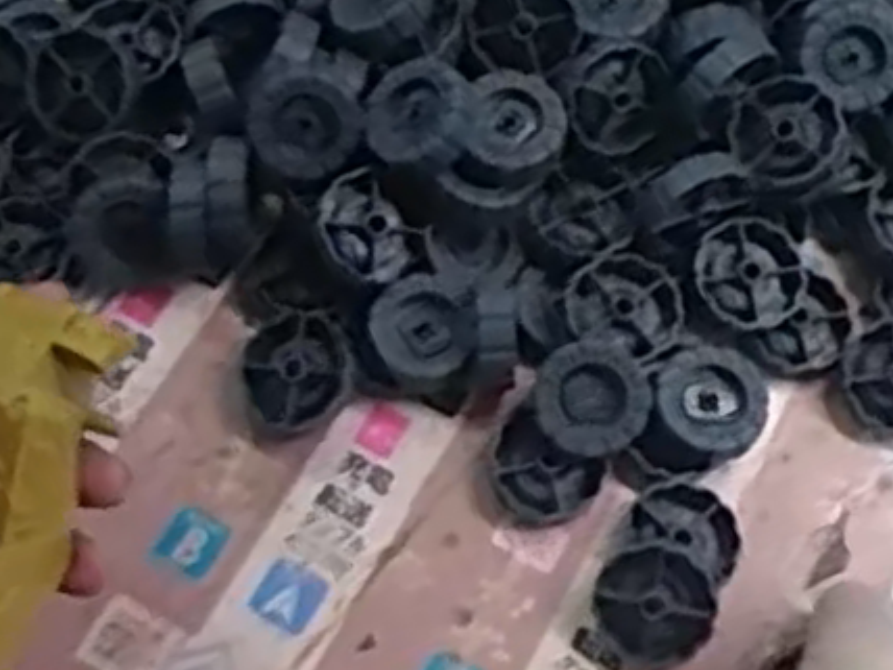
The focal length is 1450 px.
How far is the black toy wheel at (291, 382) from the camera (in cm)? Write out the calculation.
Edge pixels: (294, 310), (294, 437)
Actual size ~ 4.3 cm
Apparent size = 437 - 310 = 127 px
Depth = focal length * actual size / apparent size = 1450 * 4.3 / 127 = 49.1 cm
